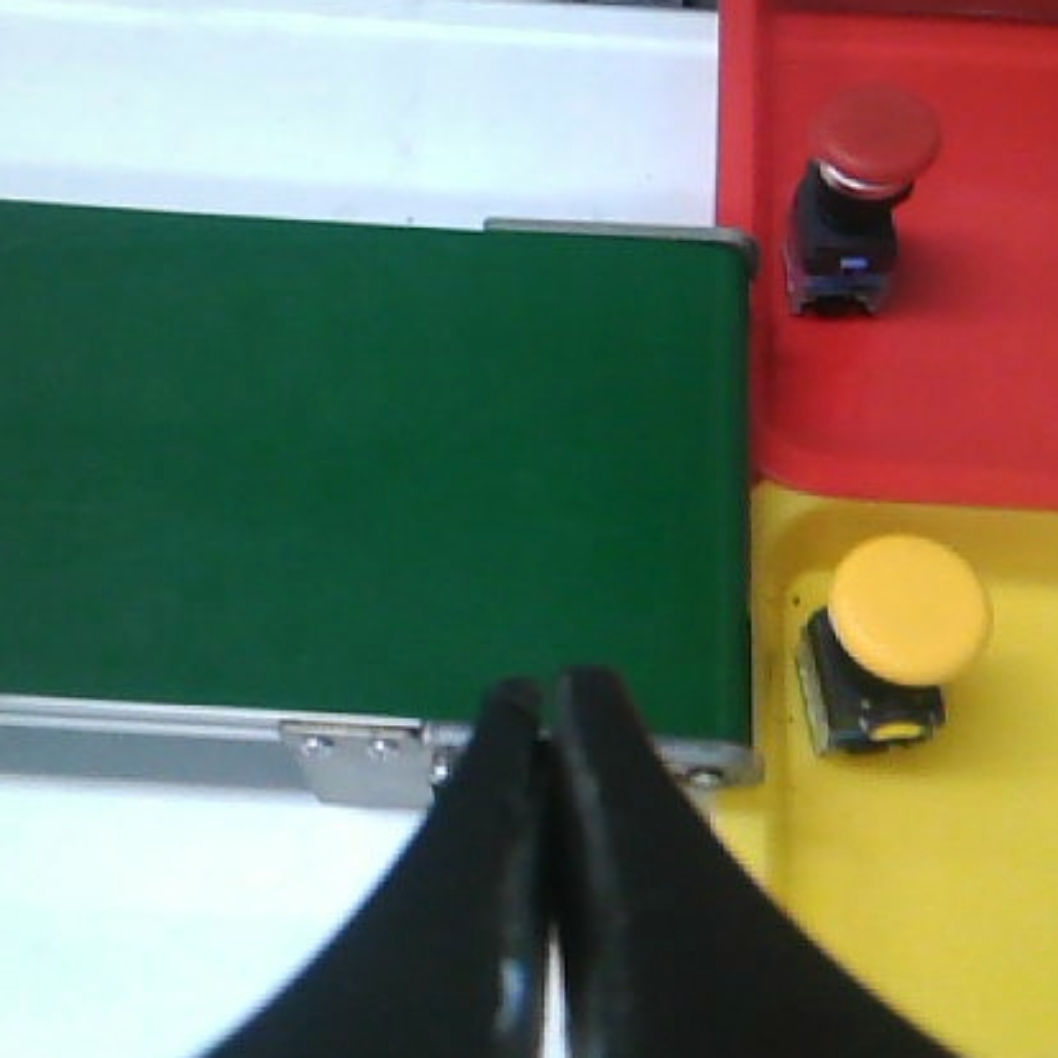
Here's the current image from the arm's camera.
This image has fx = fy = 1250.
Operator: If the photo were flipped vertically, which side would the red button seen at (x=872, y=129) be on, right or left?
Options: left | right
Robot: right
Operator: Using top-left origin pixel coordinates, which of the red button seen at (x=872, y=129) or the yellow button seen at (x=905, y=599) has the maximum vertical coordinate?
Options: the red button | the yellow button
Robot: the yellow button
